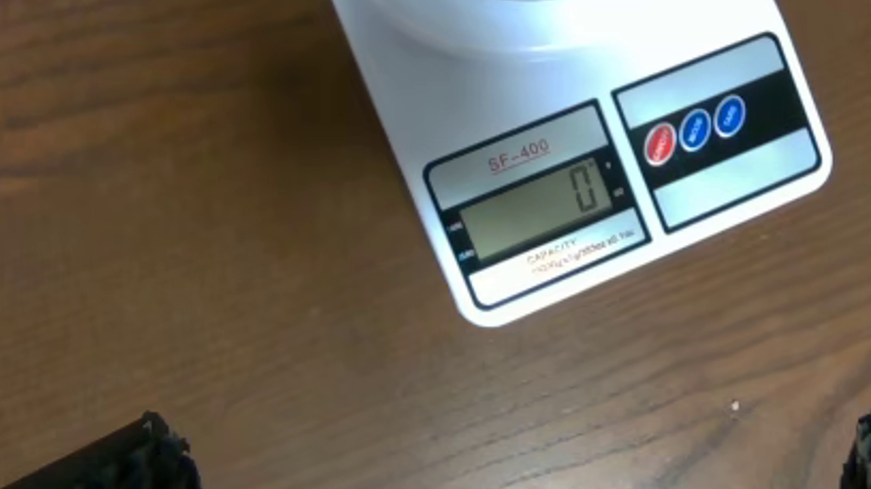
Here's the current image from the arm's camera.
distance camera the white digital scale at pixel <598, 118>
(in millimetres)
248 mm
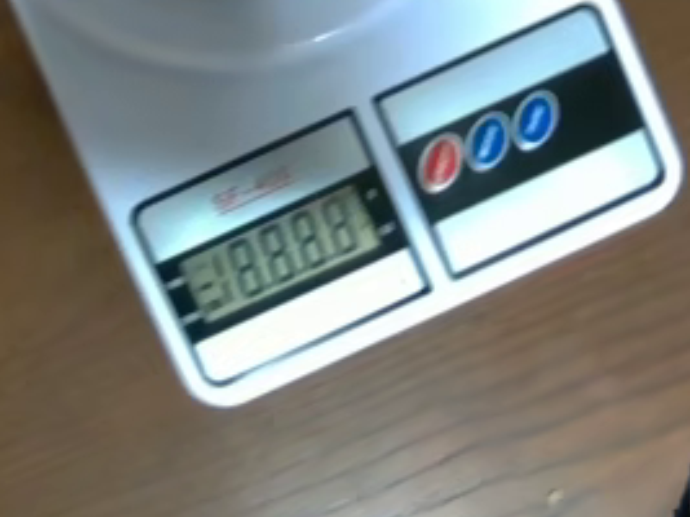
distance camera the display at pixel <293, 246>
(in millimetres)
230 mm
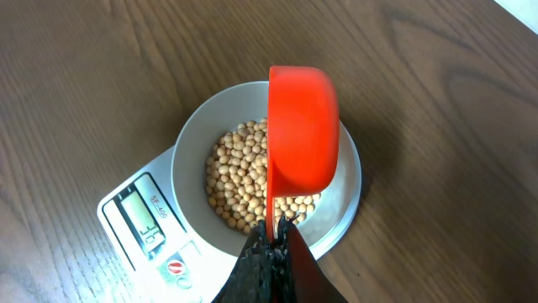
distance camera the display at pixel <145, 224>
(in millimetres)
235 mm
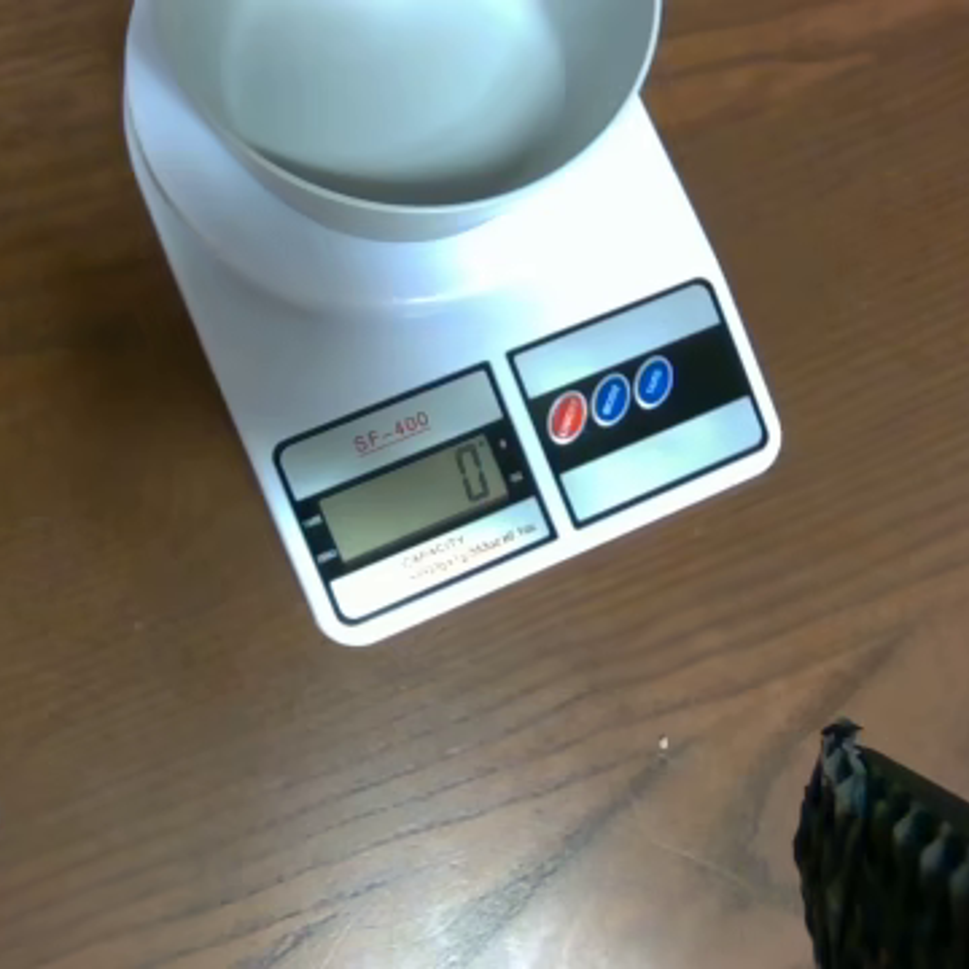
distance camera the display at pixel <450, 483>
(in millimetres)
250 mm
